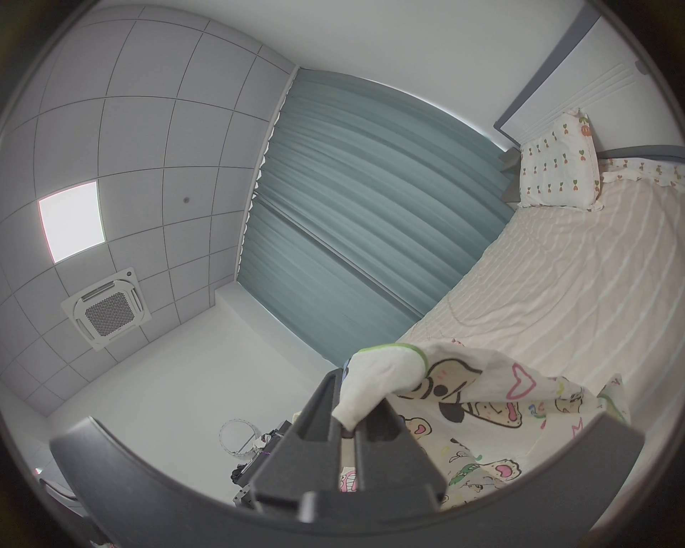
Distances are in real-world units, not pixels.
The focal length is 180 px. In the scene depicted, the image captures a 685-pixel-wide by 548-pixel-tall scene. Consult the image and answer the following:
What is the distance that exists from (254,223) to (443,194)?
91.25 inches

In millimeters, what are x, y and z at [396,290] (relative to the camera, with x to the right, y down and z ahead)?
(552, 165, 1842)

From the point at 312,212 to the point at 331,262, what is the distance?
0.583 metres

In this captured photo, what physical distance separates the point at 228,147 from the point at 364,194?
1524 mm

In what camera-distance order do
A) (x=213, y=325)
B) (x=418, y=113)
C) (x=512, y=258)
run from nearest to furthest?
1. (x=512, y=258)
2. (x=418, y=113)
3. (x=213, y=325)

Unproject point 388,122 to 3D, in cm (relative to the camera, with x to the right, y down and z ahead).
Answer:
(40.3, -132.0, 130.5)

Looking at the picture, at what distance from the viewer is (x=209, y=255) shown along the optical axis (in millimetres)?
2216

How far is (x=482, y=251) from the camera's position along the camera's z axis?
4.430ft

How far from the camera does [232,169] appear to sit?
5.693 ft

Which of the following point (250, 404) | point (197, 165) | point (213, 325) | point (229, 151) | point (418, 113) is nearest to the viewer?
point (418, 113)

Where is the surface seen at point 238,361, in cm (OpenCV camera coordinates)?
(-158.2, 133.9, 242.9)

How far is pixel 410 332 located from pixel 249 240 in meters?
2.447

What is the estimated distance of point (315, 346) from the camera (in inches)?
108.20

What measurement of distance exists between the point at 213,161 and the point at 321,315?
2229mm

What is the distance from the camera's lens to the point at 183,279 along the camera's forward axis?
200.4cm

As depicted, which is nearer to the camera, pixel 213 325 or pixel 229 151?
pixel 229 151

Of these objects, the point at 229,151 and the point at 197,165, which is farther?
the point at 229,151

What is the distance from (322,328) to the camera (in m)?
2.525

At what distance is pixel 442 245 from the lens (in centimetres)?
149.7

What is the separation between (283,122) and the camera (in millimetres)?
1681

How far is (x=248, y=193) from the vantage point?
219.5cm

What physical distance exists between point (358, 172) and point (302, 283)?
1.474 meters
